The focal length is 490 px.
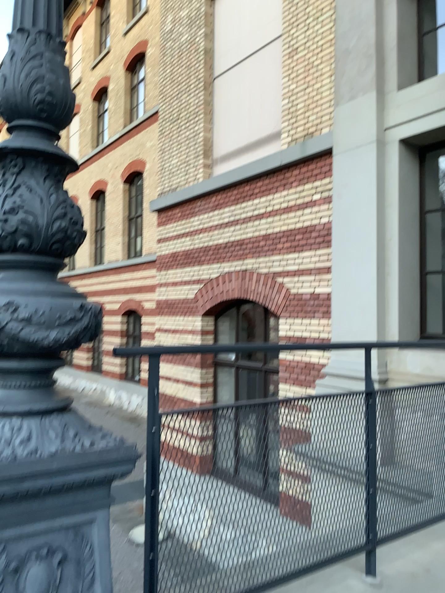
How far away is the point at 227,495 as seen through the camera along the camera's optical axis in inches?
67.8

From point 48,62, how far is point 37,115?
0.16m

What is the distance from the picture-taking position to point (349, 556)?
214 cm

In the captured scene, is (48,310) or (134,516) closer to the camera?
(48,310)

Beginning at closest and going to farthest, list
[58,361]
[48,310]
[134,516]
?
[48,310] < [58,361] < [134,516]

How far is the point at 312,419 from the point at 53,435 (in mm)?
1099

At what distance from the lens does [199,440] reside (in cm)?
166

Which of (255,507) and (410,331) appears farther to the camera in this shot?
(410,331)

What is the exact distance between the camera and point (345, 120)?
16.0ft

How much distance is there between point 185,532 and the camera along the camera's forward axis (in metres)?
1.62

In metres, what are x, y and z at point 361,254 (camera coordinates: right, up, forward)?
(1.34, 0.34, 4.70)

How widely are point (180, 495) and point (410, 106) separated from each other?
421cm

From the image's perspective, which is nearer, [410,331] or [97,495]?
[97,495]

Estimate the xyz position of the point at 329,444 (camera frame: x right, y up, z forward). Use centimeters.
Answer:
(45, -64, 204)

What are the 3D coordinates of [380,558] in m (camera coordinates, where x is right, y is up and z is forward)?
(0.74, -1.26, 2.31)

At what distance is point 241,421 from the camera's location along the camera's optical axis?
1774mm

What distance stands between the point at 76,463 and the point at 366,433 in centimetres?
140

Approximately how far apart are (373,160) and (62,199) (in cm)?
400

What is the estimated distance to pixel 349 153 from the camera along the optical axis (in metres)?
4.83

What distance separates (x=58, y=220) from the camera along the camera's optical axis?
1294 millimetres

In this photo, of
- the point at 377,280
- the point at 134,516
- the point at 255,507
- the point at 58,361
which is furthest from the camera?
the point at 377,280

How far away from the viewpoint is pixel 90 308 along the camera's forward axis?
4.50 ft

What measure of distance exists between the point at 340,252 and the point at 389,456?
2818mm
